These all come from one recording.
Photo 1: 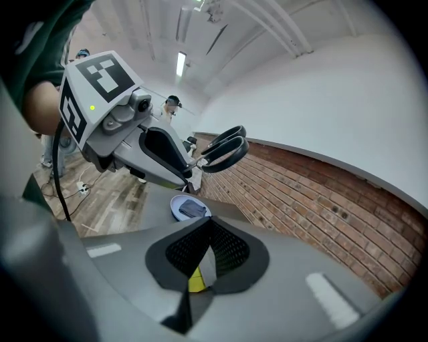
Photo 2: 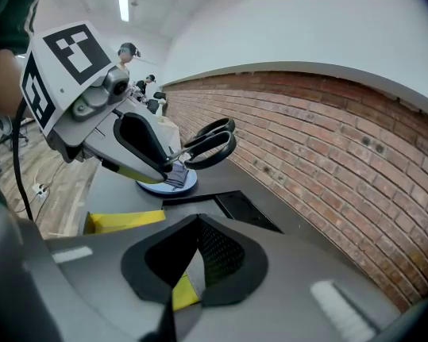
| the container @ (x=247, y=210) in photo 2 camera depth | 0.33 m |
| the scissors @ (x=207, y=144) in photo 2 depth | 0.11 m |
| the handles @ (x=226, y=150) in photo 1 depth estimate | 0.10 m |
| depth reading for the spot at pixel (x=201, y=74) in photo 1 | 2.46 m |
